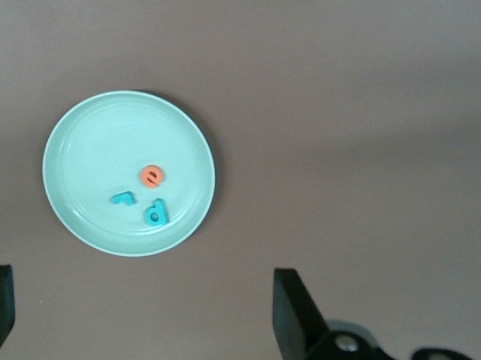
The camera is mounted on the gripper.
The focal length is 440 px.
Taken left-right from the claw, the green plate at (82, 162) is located 9.7 cm left.
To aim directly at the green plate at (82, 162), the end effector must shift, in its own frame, down.
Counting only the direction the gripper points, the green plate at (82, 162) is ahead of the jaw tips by 36.1 cm.
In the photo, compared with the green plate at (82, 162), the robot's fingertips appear lower.
